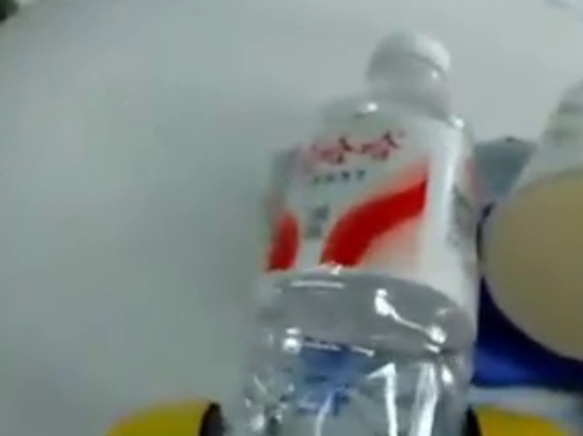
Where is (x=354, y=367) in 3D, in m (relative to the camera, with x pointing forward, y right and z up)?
(0.081, 0.012, -0.029)

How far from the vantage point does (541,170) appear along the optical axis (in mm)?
86

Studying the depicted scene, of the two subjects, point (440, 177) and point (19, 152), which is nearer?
point (440, 177)

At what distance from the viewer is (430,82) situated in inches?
5.61

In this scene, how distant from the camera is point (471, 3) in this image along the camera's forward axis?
256mm

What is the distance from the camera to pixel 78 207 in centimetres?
18.7

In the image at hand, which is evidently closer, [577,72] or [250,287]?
[250,287]

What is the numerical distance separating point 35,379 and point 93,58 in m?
0.210

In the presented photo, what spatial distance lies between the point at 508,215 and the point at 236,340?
0.320 ft

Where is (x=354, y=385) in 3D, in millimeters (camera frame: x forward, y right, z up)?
(79, 12, -33)

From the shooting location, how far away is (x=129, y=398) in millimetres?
137

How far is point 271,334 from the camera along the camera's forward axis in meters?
0.091

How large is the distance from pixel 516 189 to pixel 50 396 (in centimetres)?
17.0

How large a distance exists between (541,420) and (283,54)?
0.216 m

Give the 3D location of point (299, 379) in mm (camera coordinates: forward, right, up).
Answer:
(83, 1, -32)

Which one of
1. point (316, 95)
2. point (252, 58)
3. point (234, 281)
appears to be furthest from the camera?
point (252, 58)

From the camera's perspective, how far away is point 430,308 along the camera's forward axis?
0.084m

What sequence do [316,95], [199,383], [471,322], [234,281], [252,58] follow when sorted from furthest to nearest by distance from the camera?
1. [252,58]
2. [316,95]
3. [234,281]
4. [199,383]
5. [471,322]

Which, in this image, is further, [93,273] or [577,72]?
[577,72]

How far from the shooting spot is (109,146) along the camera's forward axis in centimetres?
20.7

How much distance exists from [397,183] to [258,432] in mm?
63

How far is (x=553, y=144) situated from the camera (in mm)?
96

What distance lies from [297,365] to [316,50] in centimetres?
19.4
